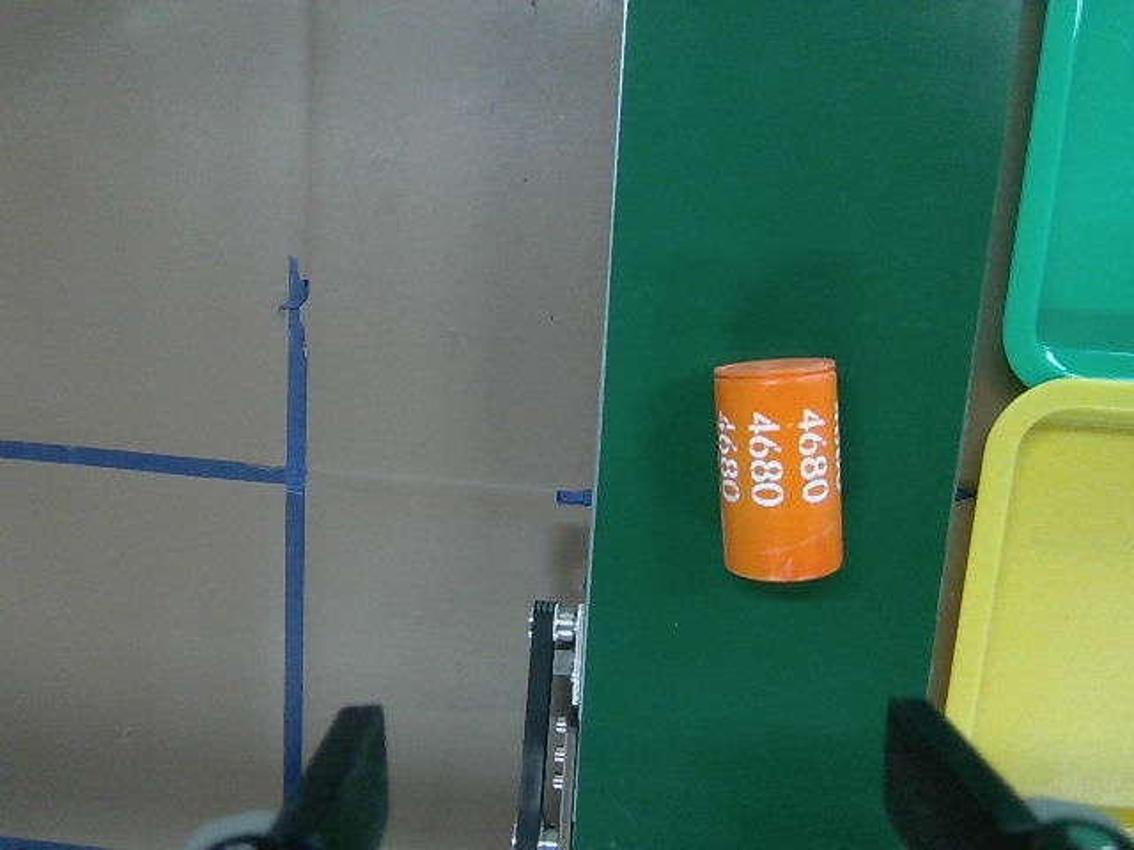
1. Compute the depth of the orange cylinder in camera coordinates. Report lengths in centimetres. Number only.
30.9
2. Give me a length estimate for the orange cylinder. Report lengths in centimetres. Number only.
8.8
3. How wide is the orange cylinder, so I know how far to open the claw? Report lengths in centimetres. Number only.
4.6
